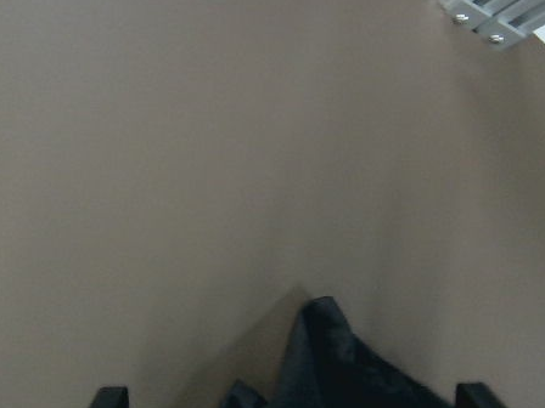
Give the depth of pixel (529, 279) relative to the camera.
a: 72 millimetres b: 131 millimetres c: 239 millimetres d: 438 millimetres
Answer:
d
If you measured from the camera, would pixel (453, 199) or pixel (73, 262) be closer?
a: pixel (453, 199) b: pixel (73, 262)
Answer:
b
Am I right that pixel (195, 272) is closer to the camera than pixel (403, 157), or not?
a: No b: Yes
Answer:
b
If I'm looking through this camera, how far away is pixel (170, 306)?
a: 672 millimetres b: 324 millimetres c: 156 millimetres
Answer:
b
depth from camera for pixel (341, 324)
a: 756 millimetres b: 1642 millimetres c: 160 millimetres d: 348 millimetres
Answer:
d
